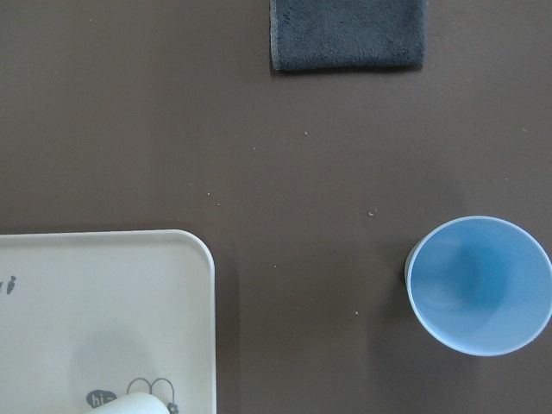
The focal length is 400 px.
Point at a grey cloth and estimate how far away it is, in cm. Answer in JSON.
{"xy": [315, 34], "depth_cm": 32.2}
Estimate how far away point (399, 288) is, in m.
0.305
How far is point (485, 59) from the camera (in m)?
0.309
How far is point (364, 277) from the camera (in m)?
0.310
